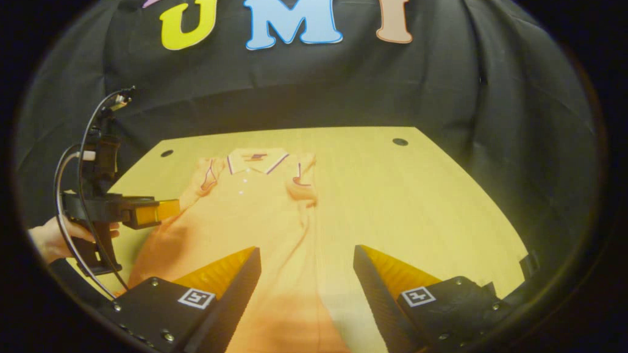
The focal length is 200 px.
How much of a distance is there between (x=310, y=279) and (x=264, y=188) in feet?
0.814

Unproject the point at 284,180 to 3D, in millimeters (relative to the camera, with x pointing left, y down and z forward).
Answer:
(68, 12, 447)

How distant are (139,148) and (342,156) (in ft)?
3.347

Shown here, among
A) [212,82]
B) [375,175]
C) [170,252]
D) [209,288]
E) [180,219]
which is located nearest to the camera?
[209,288]

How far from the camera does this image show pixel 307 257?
0.931 feet

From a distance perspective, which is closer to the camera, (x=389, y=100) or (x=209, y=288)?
(x=209, y=288)

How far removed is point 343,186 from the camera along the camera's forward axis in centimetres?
43.0

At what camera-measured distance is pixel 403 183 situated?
42.9 cm

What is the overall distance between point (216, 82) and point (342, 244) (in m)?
0.745

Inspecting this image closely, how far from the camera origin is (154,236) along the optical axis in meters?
0.281

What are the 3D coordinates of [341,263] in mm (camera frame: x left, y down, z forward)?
(-44, 153, 273)

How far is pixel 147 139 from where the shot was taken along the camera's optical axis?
70.7 centimetres

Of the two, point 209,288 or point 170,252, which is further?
point 170,252

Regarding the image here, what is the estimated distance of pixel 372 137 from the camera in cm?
64.2

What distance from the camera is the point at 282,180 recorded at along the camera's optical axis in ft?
1.468

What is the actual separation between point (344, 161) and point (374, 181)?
0.111 meters

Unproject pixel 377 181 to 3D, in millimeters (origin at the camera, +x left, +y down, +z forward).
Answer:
(-147, 16, 439)

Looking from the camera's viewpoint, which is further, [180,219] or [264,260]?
[180,219]

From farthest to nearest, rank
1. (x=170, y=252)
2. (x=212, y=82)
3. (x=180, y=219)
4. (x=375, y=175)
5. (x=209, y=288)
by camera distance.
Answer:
(x=212, y=82) > (x=375, y=175) > (x=180, y=219) > (x=170, y=252) > (x=209, y=288)

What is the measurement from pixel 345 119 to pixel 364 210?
0.473m

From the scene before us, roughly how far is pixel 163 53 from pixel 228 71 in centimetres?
37.1

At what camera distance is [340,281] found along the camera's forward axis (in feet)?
0.808

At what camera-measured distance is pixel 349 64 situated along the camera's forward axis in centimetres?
58.8
